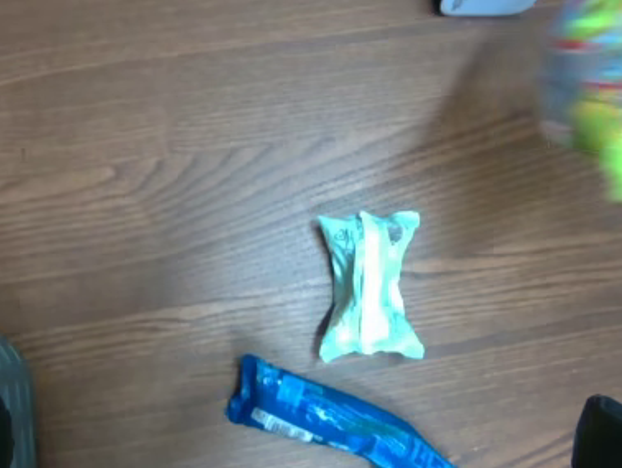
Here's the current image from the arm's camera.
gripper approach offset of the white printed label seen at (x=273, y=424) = 22.7 cm
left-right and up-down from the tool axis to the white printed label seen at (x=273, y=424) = left by 0.9 cm, down by 23.2 cm
